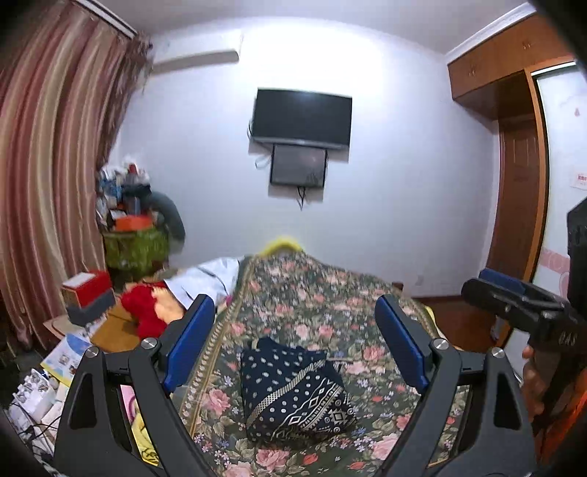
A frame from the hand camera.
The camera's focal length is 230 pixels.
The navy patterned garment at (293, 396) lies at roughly 33 centimetres from the camera.
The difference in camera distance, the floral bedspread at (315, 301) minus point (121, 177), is -49 centimetres.
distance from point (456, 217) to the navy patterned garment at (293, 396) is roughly 216 centimetres
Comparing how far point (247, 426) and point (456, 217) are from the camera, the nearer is point (247, 426).
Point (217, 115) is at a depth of 156 centimetres.
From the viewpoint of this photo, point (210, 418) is 30 centimetres away.
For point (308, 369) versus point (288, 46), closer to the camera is point (308, 369).
